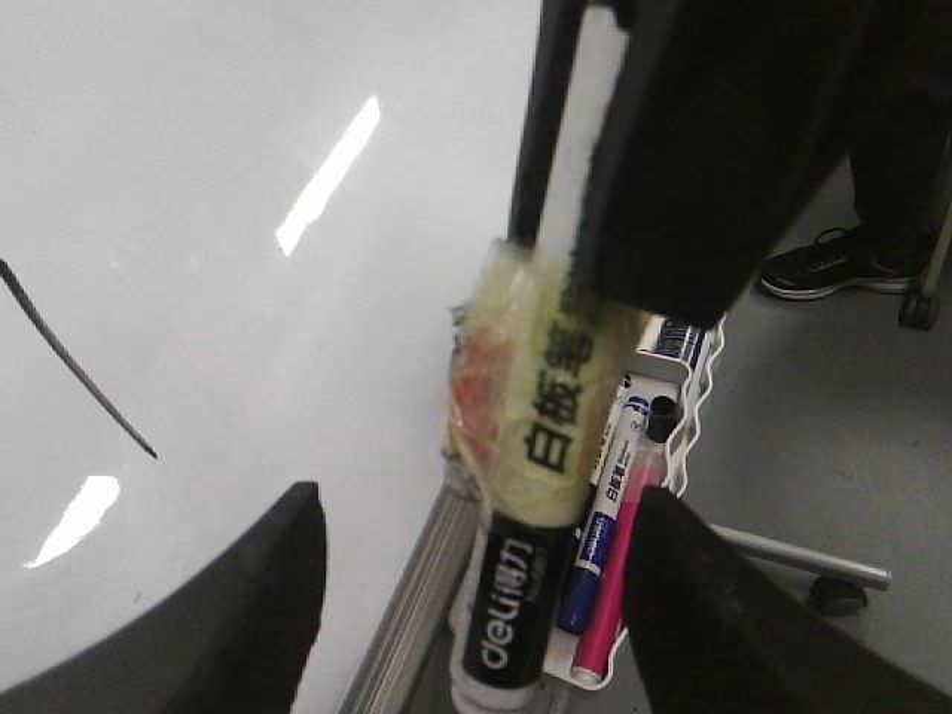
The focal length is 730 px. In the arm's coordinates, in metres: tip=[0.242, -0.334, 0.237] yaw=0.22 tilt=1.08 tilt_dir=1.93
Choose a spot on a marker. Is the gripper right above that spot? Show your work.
Marker: pixel (589, 665)
Spot straight below the gripper: (474, 536)
Offset right in the image ≈ -0.003 m
Offset up in the image ≈ 0.059 m (measured in the arm's xy plane; from this camera angle, the point appears below the landing spot)
Image right, in the arm's axes = (cos(yaw), sin(yaw)) = (cos(0.22), sin(0.22)) = (0.976, 0.218)
Image up, in the arm's axes = (-sin(yaw), cos(yaw)) = (-0.218, 0.976)
Move = offset right × image right + offset up × image up = -0.003 × (0.976, 0.218) + 0.059 × (-0.218, 0.976) = (-0.016, 0.057) m
Target = tip + move = (0.242, -0.334) + (-0.016, 0.057) = (0.226, -0.277) m
Distance to move = √((-0.016)² + 0.057²) = 0.059 m
Lined up (within 0.02 m)? 0.059 ≥ 0.02, so no
